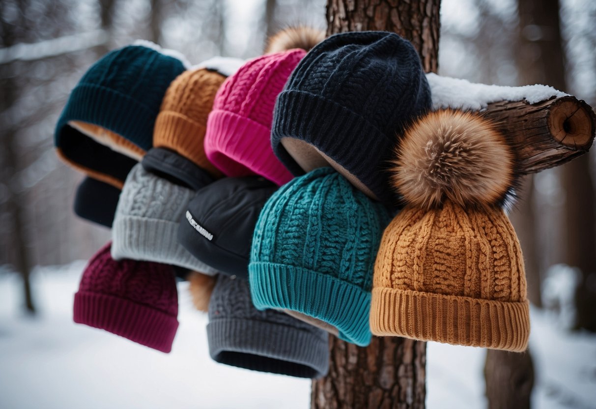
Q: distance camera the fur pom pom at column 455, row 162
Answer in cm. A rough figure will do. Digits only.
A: 60
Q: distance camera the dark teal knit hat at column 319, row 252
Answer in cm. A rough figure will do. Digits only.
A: 64
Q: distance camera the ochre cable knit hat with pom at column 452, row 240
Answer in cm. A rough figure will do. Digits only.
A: 59
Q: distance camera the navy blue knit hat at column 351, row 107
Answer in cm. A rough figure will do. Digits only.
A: 63
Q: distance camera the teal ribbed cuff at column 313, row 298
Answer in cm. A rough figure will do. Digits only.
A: 63
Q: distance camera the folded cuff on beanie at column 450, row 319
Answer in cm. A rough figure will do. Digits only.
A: 57
